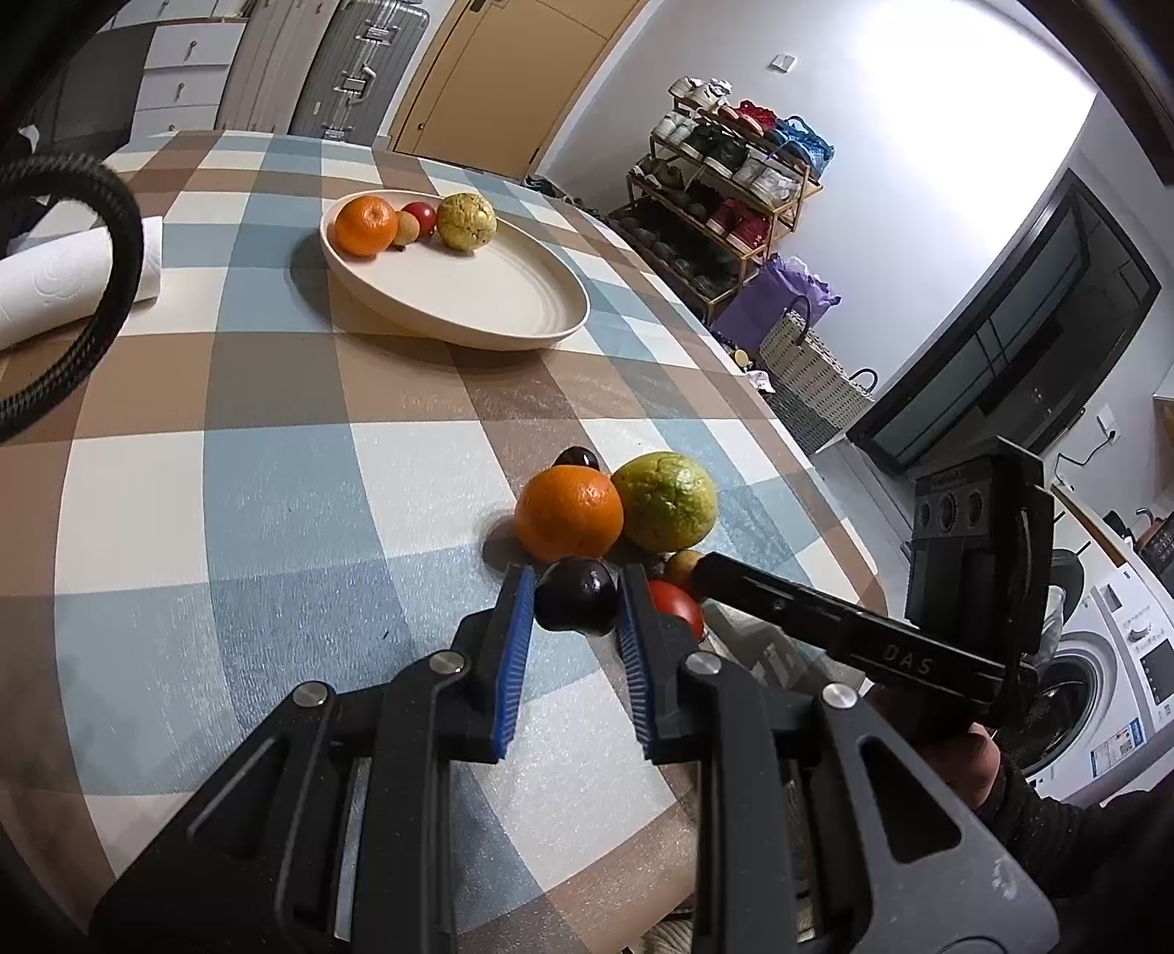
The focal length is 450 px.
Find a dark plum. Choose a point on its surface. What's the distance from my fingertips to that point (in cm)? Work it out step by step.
Where the fingertips would meet: at (578, 578), depth ≈ 13.1 cm
Dark plum: at (577, 596), depth ≈ 12.0 cm
Forward = object depth − fingertip depth = 12.0 − 13.1 = -1.1 cm
Right of the fingertips ≈ 0.0 cm
Down from the fingertips ≈ 0.3 cm
Straight-line distance = √(forward² + right² + down²) = √((-1.1)² + 0.0² + 0.3²) = 1.1 cm
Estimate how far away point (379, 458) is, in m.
0.191
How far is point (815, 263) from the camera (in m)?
1.661
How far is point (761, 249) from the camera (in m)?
1.639
